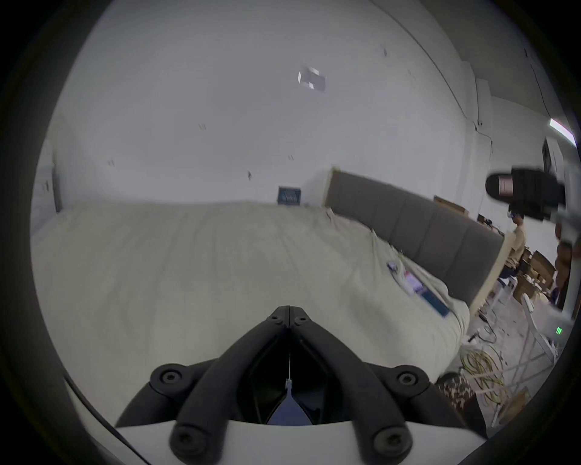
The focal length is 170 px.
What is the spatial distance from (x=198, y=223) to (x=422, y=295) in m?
0.92

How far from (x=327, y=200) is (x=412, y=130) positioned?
1.51m

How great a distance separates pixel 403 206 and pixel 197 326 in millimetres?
876

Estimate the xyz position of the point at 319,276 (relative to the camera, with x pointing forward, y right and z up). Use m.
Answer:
(0.502, 0.085, -0.132)

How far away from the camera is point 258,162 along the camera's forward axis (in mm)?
1050

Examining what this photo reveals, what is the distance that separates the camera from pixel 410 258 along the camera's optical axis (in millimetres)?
634

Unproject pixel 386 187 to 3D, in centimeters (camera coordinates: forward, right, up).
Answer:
(77.5, 48.9, 23.4)

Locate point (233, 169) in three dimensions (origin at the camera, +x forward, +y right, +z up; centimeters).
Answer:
(100.5, -36.4, 40.7)

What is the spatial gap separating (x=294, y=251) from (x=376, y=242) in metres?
0.43

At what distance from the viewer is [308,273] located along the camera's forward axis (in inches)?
20.05

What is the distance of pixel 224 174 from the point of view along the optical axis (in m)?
1.00

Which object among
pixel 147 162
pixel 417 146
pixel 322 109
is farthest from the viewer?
pixel 417 146

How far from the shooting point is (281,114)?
0.96 m

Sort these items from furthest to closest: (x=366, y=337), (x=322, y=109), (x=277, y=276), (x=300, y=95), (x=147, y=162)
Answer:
(x=322, y=109)
(x=300, y=95)
(x=147, y=162)
(x=277, y=276)
(x=366, y=337)

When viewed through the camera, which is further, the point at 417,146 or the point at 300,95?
the point at 417,146

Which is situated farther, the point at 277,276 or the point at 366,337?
the point at 277,276

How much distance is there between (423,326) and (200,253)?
2.310ft

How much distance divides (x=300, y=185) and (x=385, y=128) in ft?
3.55

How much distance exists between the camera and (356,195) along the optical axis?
0.97 meters

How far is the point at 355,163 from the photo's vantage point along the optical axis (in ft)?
4.43

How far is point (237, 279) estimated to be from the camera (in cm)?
42.5

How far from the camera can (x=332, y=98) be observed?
1.01 meters

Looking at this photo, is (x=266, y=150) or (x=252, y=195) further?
(x=252, y=195)
